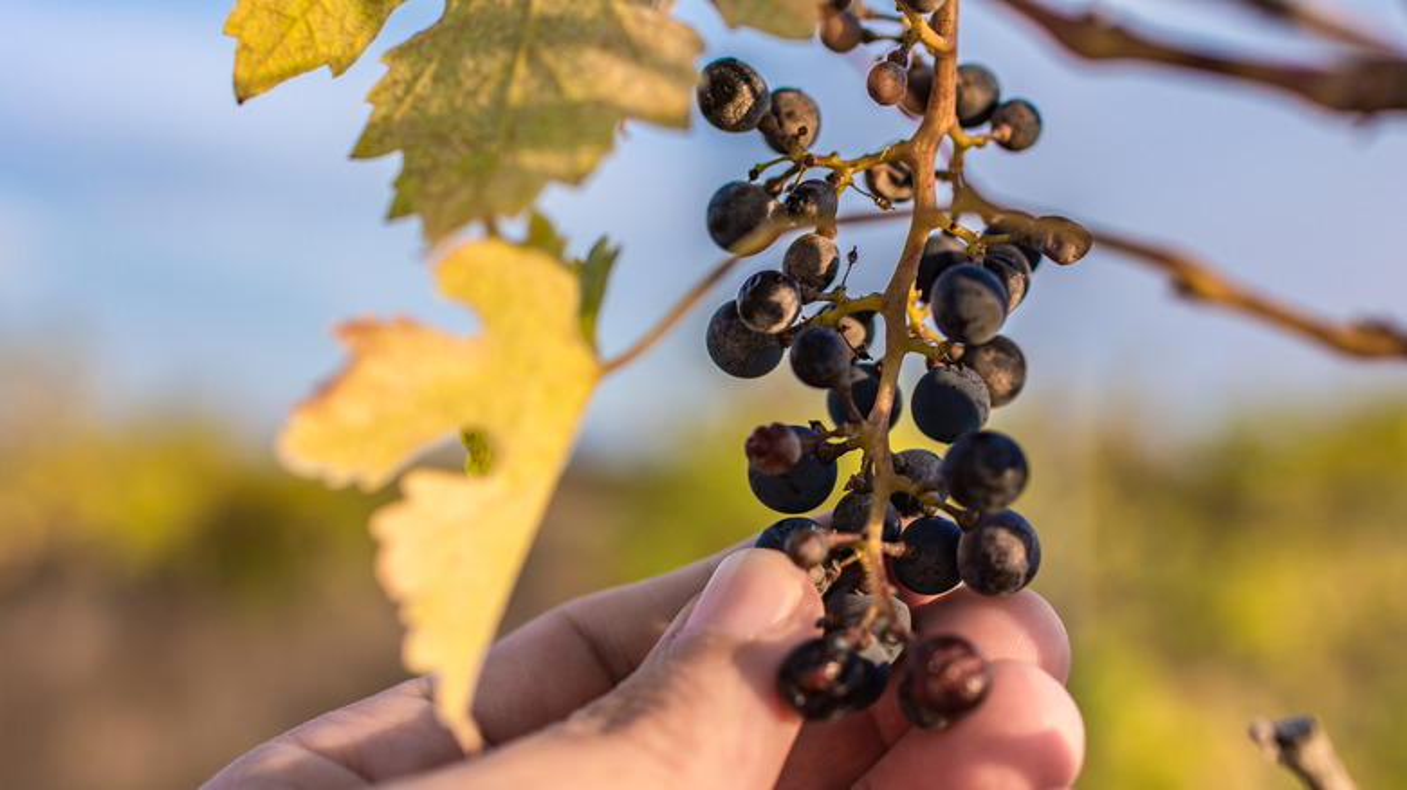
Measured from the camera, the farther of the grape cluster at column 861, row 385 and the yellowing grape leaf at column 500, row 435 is the grape cluster.
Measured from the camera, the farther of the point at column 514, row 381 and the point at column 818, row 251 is the point at column 818, row 251.
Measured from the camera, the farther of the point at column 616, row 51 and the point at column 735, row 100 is the point at column 735, row 100.
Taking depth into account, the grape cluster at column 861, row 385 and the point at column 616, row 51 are 7.9 cm apart.
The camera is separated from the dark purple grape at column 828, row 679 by 20.2 cm.
